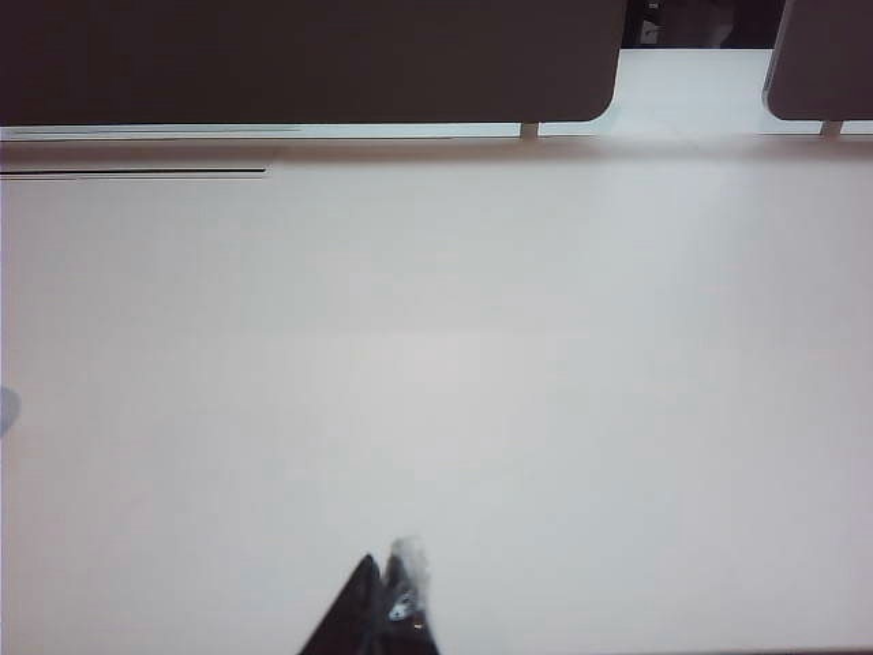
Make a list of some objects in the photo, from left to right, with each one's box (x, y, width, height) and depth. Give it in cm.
- dark brown desk divider: [0, 0, 625, 127]; 73.5 cm
- dark brown desk divider: [765, 0, 108, 121]; 74.8 cm

